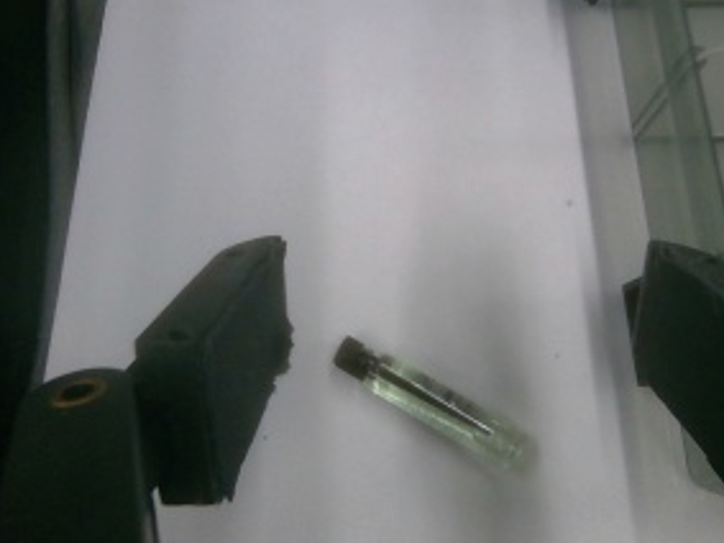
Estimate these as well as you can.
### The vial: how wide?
10 millimeters.

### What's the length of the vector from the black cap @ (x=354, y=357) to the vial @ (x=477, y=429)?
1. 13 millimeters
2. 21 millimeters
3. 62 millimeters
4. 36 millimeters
4

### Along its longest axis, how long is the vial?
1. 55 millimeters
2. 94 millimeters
1

